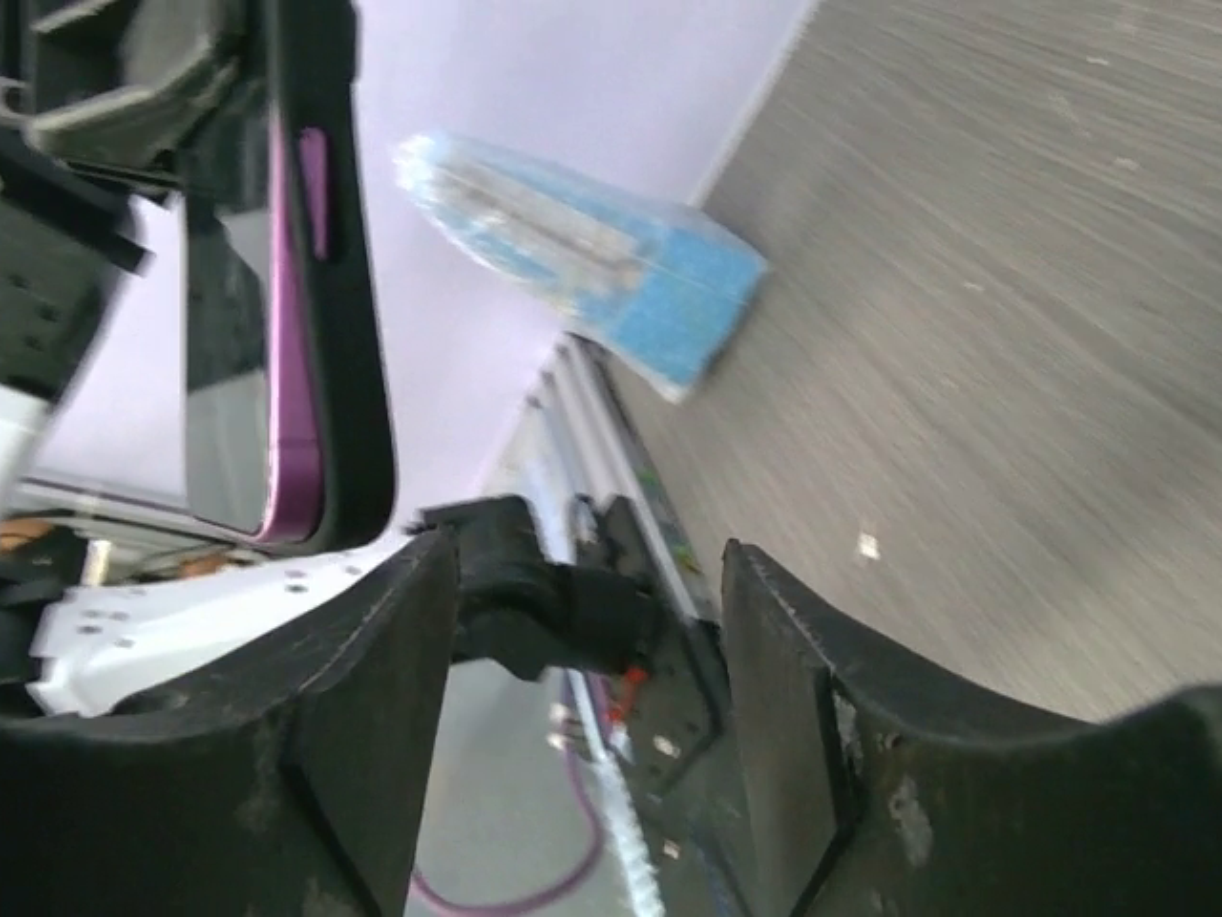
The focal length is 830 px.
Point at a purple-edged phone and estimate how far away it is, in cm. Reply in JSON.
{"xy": [251, 447], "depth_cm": 13.2}
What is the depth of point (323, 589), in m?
0.435
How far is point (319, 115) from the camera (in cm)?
12.0
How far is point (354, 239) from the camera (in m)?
0.122
